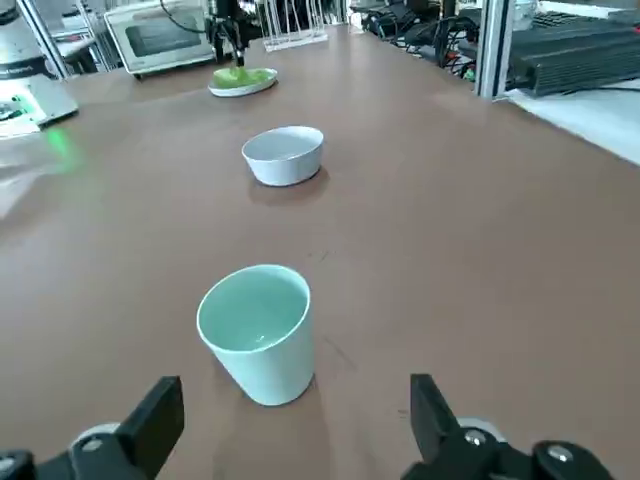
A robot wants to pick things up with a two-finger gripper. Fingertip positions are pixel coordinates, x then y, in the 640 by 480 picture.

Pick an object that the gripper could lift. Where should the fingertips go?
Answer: [[201, 357], [322, 310]]

